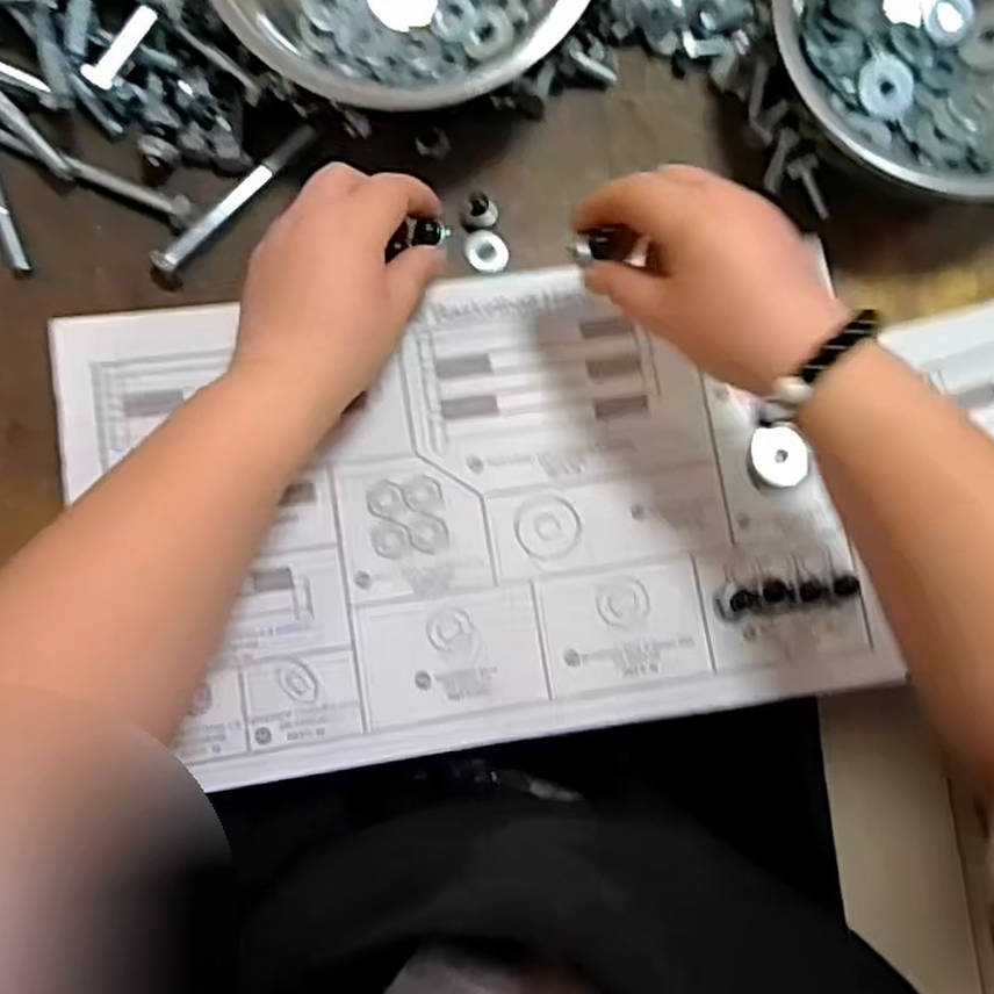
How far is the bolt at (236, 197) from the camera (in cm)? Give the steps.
Endpoints: (156, 272), (307, 124)
Physical size: about 10.6 cm
Size in the image = sqrt((307 - 156)^2 + (272 - 124)^2) = 211 px
Focal length: about 850 px
Depth = focal length * physical size / size in the image = 850 * 10.6 / 211 = 42.7 cm
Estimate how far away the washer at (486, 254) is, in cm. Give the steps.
Endpoints: (463, 252), (510, 252)
Physical size: about 2.4 cm
Size in the image = 510 - 463 = 47 px
Depth = focal length * physical size / size in the image = 850 * 2.4 / 47 = 43.4 cm
